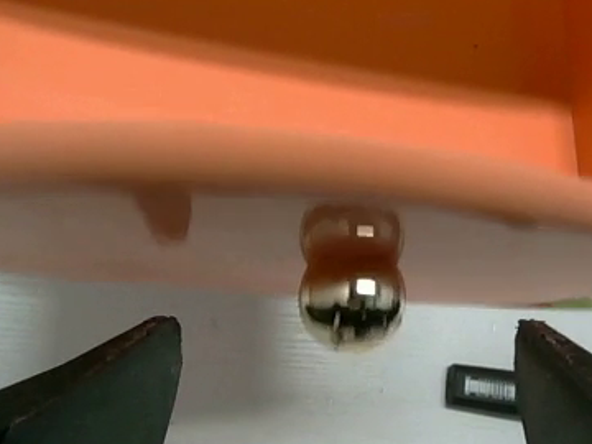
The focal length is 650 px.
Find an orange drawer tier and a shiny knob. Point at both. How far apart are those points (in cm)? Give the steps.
Orange drawer tier: pixel (114, 56), depth: about 16.1 cm
Shiny knob: pixel (352, 288), depth: about 12.7 cm
Difference in the image plane: about 8.3 cm
Depth difference = 16.1 - 12.7 = 3.4 cm
Total distance = sqrt(difference in the image plane^2 + depth difference^2) = sqrt(8.3^2 + 3.4^2) = 9.0 cm
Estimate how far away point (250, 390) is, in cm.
33.0
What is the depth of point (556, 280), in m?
0.156
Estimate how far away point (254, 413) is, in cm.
32.8
